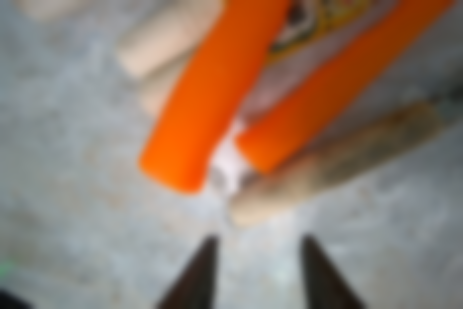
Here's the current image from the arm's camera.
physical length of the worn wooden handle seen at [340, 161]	12 cm.
